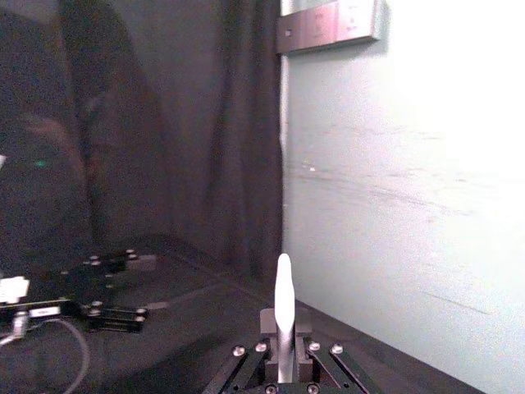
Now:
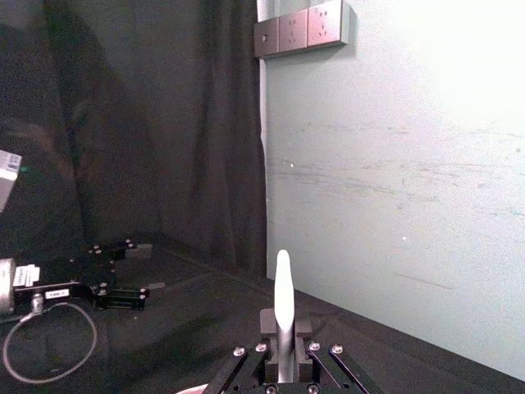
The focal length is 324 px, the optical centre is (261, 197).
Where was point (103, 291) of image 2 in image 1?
[96, 311]
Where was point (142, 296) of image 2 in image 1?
[139, 318]
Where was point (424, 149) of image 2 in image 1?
[461, 157]
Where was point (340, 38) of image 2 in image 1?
[370, 34]
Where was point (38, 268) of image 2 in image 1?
[26, 281]
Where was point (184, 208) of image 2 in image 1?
[197, 210]
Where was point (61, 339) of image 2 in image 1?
[54, 354]
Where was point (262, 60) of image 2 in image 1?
[284, 56]
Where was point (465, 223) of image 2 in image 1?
[507, 242]
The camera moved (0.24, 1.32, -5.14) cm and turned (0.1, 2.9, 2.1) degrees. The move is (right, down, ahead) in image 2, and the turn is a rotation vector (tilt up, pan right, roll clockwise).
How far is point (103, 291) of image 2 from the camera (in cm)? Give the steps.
Match in image 1: (96, 311)
Lens distortion: small
Corrected for the turn = (96, 311) rotated by (-0.1, -2.9, -2.1) degrees = (79, 321)
Disparity in y = 321 − 291 = 30 px
Pixels from centre = 321 − 197 = 124 px
Depth = (focal length × move down − pixels from centre × move ahead) ÷ disparity = (324 × 1.32 − 124 × (-5.14)) ÷ 30 = (427.68 − (-637.36)) ÷ 30 = 1065.04 ÷ 30 = 35.5 cm
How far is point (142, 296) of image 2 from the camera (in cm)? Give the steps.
Match in image 1: (139, 318)
Lens distortion: small
Corrected for the turn = (139, 318) rotated by (-0.1, -2.9, -2.1) degrees = (124, 326)
Disparity in y = 326 − 296 = 30 px
Pixels from centre = 326 − 197 = 129 px
Depth = (focal length × move down − pixels from centre × move ahead) ÷ disparity = (324 × 1.32 − 129 × (-5.14)) ÷ 30 = (427.68 − (-663.06)) ÷ 30 = 1090.74 ÷ 30 = 36.4 cm
